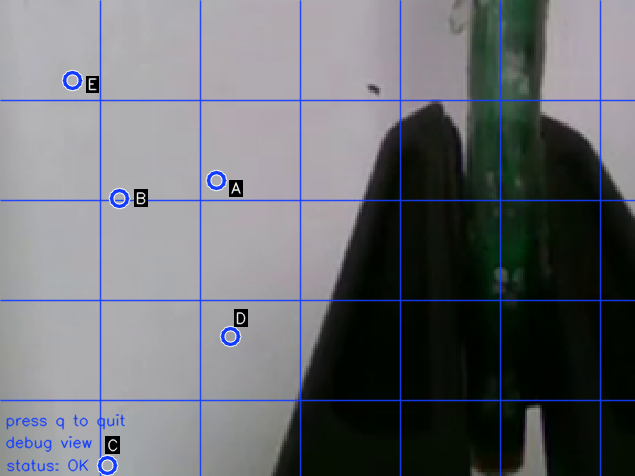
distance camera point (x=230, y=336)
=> 21.6 centimetres
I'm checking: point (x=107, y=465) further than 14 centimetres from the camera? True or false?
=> true
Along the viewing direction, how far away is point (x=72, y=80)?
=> 21.6 centimetres
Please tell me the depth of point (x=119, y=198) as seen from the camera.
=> 21.6 centimetres
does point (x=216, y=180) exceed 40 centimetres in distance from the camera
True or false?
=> false
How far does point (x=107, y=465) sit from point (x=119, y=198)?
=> 5.8 centimetres
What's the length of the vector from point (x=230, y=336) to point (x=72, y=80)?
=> 6.7 centimetres
